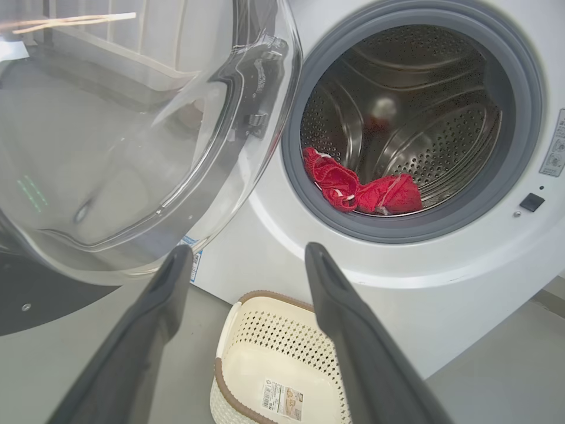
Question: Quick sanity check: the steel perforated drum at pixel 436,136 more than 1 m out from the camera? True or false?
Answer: False

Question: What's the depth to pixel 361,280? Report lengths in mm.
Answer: 505 mm

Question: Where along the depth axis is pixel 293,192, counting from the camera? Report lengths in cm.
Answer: 48.4 cm

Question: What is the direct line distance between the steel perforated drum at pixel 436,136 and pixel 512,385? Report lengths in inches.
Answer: 26.1 in

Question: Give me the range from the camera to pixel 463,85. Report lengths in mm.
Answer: 598 mm

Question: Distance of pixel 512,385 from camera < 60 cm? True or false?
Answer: False

